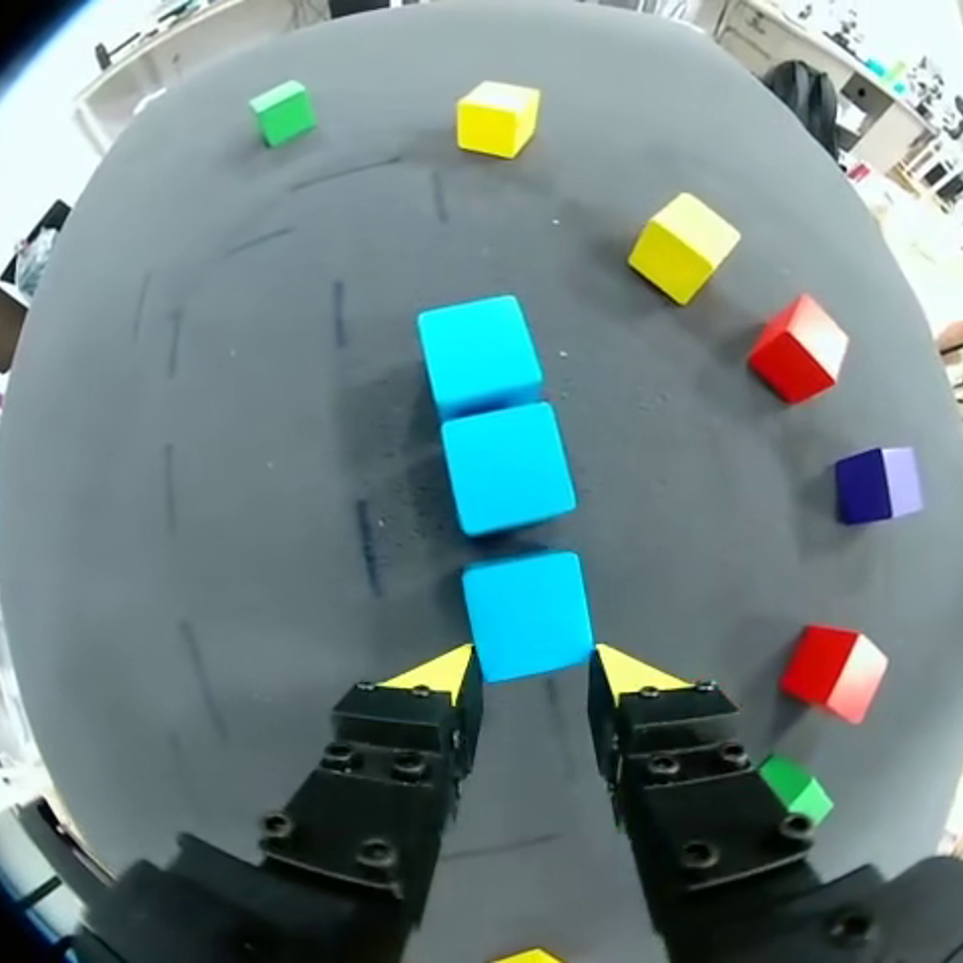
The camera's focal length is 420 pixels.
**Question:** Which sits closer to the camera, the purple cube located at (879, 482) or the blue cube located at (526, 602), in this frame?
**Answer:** The blue cube is nearer the lens.

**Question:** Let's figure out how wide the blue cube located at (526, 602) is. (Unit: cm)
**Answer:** Close to 2.9 centimeters.

